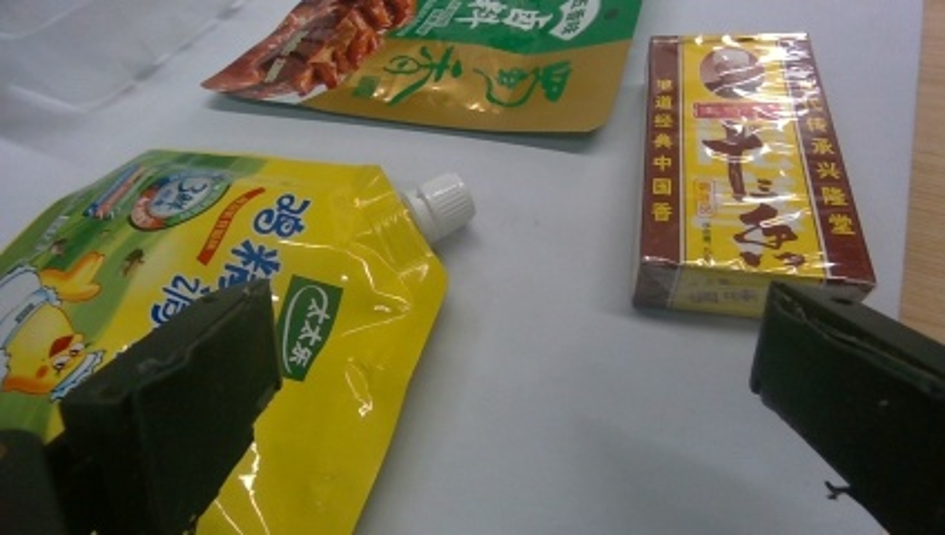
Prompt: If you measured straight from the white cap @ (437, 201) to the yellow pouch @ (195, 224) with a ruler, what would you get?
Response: About 93 millimeters, straight-line.

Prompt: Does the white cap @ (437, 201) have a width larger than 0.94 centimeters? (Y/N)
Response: Y

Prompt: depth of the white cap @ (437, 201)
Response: About 170 millimeters.

